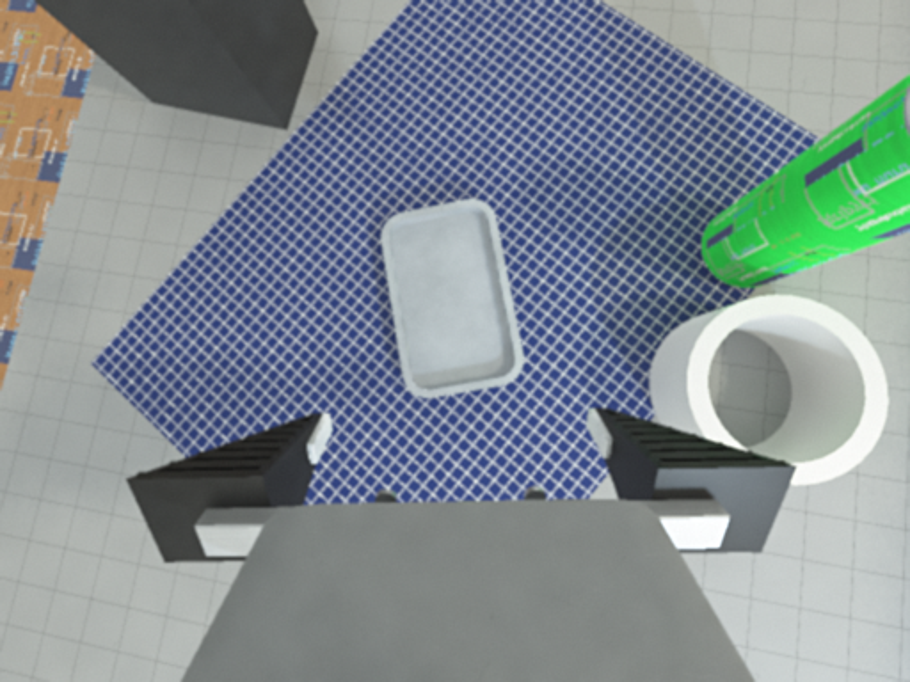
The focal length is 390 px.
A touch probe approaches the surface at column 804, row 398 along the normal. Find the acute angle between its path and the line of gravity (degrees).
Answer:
90
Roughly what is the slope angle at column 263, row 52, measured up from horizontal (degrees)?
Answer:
90
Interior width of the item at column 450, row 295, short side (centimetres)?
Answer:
7
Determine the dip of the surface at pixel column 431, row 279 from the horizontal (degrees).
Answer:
0
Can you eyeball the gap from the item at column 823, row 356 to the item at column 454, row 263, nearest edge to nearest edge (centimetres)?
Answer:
8
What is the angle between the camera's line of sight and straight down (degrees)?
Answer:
8
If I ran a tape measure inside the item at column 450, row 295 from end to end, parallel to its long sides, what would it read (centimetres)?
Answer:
11
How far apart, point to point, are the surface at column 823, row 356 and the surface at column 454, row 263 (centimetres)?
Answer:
22
